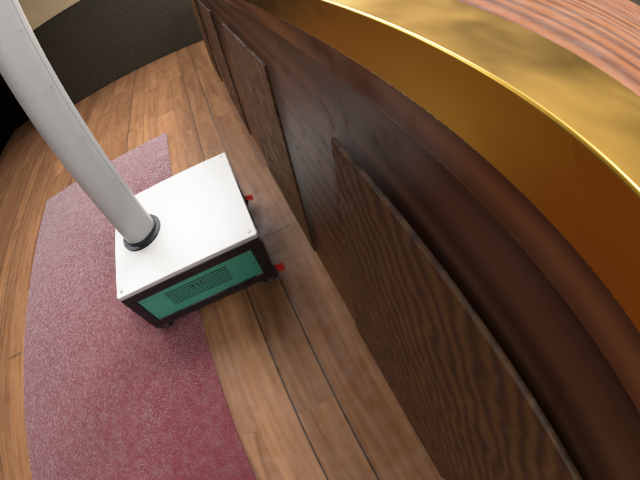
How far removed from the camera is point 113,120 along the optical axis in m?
2.33

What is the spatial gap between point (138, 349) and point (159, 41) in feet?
11.27

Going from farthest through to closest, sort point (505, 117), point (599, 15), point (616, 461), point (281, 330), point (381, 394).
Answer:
point (281, 330) > point (381, 394) > point (599, 15) > point (616, 461) > point (505, 117)

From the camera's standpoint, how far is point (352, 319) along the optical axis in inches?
42.39

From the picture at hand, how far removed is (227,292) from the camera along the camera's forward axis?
1.11m

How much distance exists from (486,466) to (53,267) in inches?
79.89

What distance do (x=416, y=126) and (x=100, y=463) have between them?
139.1 cm

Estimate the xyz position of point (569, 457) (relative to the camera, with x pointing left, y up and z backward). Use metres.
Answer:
(-0.192, -0.167, -0.163)

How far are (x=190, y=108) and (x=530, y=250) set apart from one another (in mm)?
2423

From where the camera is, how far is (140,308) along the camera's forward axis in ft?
3.17

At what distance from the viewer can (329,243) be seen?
33.22 inches

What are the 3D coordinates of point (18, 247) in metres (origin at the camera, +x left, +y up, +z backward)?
(2.073, -0.052, -1.603)

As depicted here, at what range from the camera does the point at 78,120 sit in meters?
0.66

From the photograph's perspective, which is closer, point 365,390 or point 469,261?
point 469,261

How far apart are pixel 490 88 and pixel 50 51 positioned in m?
4.27

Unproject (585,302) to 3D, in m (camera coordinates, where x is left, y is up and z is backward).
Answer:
(-0.135, -0.032, -0.128)

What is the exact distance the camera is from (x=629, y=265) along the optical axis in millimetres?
66

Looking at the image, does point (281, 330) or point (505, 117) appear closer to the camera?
point (505, 117)

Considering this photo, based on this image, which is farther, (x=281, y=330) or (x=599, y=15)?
(x=281, y=330)

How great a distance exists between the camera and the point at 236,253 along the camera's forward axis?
98.2 cm

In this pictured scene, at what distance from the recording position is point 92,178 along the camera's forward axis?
2.471 ft

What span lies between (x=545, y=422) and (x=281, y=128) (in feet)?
2.31

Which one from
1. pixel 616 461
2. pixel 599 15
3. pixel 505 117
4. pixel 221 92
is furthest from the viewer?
pixel 221 92
